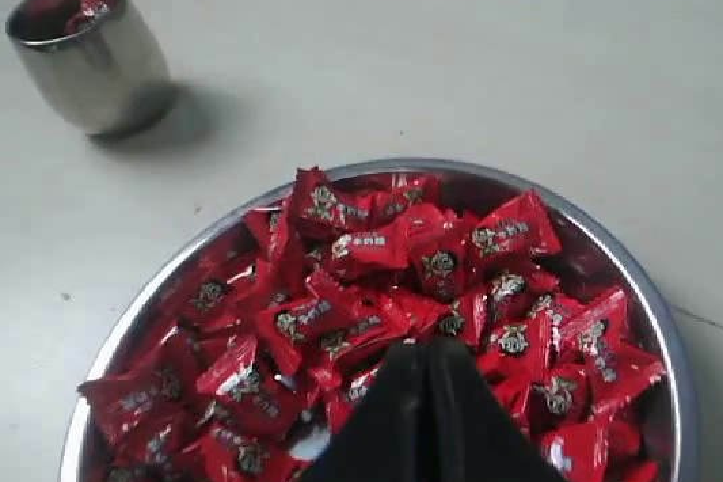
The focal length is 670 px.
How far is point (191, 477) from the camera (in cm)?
25.3
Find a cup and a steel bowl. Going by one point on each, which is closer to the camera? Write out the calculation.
Cup: at (99, 69), depth ~ 37.4 cm
Steel bowl: at (474, 188), depth ~ 31.9 cm
Comparison: 31.9 < 37.4
Answer: steel bowl
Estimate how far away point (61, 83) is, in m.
0.37
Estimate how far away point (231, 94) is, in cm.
43.7
